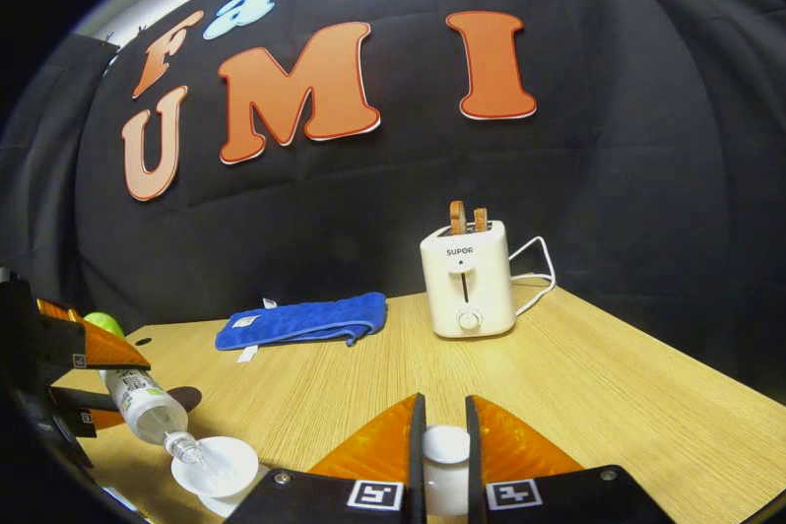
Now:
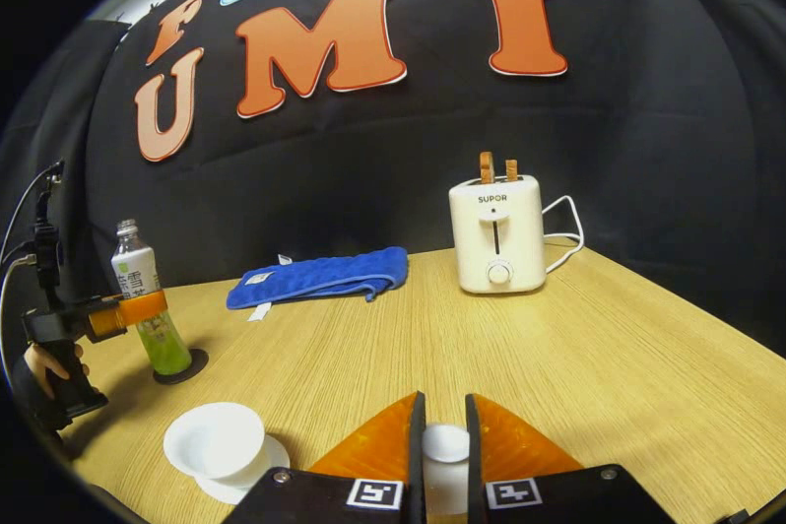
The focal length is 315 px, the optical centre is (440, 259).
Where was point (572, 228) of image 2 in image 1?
[544, 268]
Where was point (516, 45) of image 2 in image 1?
[486, 88]
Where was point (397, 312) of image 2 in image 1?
[375, 356]
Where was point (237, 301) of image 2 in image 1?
[226, 343]
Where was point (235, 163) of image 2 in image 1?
[221, 207]
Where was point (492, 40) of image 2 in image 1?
[463, 83]
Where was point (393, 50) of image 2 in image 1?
[367, 98]
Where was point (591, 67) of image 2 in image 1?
[560, 104]
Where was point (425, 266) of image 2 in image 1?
[402, 310]
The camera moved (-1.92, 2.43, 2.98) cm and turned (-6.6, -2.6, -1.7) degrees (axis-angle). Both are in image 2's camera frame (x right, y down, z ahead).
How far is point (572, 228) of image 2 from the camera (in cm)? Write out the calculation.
Same point in image 1: (544, 268)
Lens distortion: too large to triangulate
Estimated depth: about 65.9 cm
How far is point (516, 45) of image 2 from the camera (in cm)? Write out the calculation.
Same point in image 1: (486, 88)
Lens distortion: too large to triangulate
Estimated depth: about 48.5 cm
